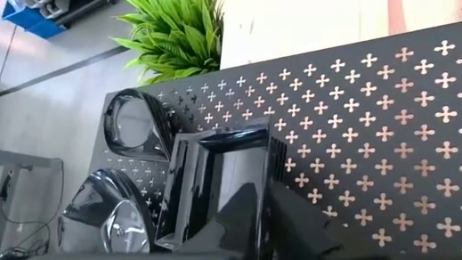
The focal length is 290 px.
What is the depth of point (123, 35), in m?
2.319
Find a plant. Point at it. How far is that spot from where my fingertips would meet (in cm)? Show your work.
Where the fingertips would meet: pixel (264, 198), depth ≈ 11.0 cm
Plant: pixel (175, 20), depth ≈ 26.9 cm
Ahead = object depth - fingertip depth = 26.9 - 11.0 = 15.9 cm
Right of the fingertips ≈ -6.8 cm
Down from the fingertips ≈ -13.8 cm
Distance = √(ahead² + right² + down²) = √(15.9² + (-6.8)² + (-13.8)²) = 22.1 cm
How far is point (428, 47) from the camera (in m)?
0.138
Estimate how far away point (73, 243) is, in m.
0.212
